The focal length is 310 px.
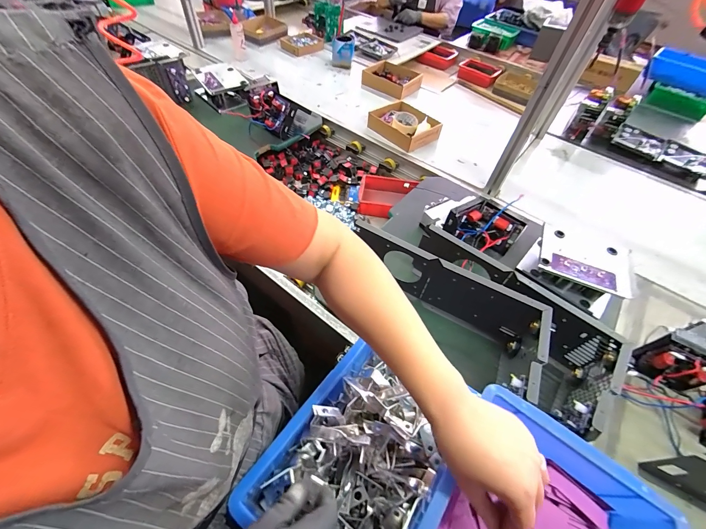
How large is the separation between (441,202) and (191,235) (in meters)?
0.682

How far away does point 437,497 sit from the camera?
0.928 feet

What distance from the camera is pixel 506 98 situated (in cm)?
154.8

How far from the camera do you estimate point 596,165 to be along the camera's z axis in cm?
111.0

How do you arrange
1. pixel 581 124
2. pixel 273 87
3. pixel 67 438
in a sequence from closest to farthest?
pixel 67 438 → pixel 273 87 → pixel 581 124

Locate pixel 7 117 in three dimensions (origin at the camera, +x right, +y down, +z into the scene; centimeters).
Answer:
(-16.9, -7.2, 14.9)

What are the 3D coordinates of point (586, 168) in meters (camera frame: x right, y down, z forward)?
(0.835, -0.342, 1.091)

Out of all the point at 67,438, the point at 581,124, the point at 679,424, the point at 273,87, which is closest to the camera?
the point at 67,438

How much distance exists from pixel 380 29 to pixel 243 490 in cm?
216.4

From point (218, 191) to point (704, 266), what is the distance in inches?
48.86

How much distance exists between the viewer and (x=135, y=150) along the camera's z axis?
180 millimetres

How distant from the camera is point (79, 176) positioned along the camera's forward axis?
0.555 ft

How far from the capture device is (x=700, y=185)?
107.5 cm

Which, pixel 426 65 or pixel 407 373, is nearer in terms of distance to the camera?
pixel 407 373

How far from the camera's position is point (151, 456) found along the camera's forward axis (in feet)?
0.583

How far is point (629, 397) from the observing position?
594mm

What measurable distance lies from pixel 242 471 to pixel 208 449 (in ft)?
0.484

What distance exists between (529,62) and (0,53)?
2177 millimetres

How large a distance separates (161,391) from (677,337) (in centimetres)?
81.5

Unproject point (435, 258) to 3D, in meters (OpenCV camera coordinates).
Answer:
(0.153, -0.011, 0.570)

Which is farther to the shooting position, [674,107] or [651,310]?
[674,107]

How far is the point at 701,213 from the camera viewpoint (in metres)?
0.967

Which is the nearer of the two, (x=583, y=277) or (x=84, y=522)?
(x=84, y=522)
